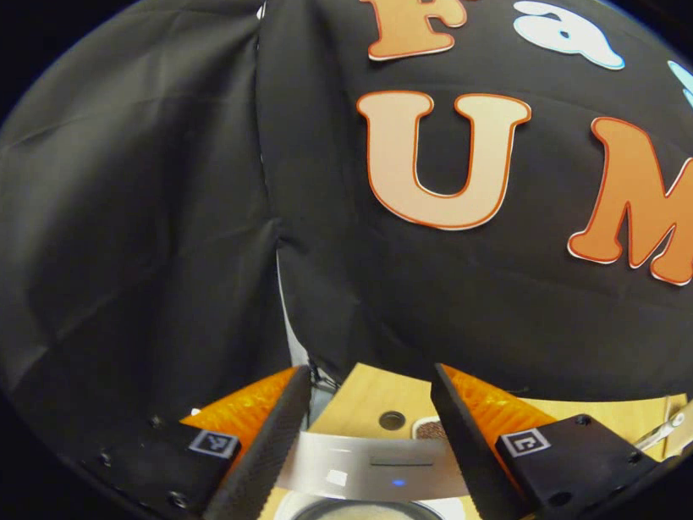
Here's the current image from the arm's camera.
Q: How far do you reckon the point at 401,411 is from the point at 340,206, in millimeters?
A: 595 millimeters
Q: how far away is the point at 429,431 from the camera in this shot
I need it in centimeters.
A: 41.8 centimeters
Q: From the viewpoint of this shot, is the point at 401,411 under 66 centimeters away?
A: yes
